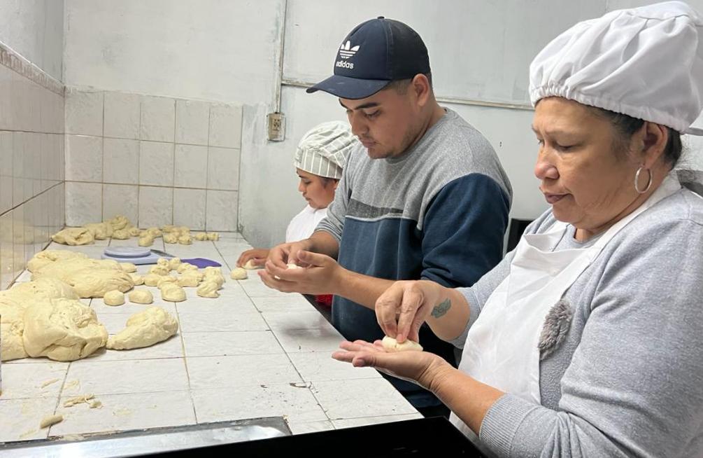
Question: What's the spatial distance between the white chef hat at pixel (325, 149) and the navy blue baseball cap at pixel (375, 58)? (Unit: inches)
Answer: roughly 30.4 in

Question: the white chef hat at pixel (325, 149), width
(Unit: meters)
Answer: roughly 0.207 m

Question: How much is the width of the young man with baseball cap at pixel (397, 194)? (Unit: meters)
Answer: roughly 0.559 m

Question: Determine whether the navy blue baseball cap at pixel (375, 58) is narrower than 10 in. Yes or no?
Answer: yes

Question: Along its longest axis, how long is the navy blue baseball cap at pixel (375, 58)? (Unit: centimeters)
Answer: roughly 28.5 cm

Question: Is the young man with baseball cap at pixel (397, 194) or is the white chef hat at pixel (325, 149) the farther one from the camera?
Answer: the white chef hat

